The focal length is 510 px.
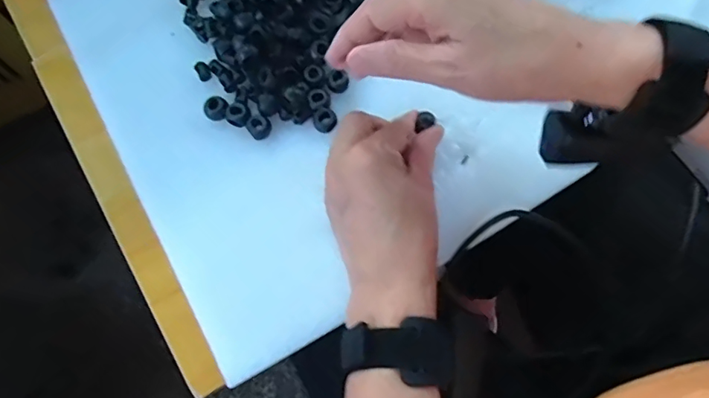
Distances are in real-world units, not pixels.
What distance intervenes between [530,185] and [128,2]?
36.3 cm

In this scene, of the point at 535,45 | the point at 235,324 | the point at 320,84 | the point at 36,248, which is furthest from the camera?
the point at 36,248

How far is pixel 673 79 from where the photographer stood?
248mm

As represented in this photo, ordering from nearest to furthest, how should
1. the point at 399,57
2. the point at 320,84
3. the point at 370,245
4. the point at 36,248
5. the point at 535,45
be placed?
the point at 535,45 → the point at 399,57 → the point at 370,245 → the point at 320,84 → the point at 36,248

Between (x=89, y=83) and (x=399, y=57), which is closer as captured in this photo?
(x=399, y=57)

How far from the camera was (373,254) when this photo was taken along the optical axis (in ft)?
1.03

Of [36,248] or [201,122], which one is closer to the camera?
[201,122]

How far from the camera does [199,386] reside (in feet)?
1.16

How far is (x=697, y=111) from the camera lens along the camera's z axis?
256mm

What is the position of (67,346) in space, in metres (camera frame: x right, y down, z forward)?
(-0.516, 0.265, 0.929)

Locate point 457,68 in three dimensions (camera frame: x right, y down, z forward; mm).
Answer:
(55, -70, 271)

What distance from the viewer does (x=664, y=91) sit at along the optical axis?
252 millimetres

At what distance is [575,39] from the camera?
0.25 meters

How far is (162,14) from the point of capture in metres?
0.43

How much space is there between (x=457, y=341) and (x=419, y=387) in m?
0.07

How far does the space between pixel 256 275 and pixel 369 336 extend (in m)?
0.12

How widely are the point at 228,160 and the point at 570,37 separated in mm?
252

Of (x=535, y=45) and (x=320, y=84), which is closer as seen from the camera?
(x=535, y=45)

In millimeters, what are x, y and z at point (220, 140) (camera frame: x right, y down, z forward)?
(-102, -45, 394)

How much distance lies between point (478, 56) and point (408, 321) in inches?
5.96

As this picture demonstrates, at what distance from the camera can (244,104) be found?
1.298 ft

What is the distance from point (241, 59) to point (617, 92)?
26.4 cm

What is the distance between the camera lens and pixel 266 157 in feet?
1.28
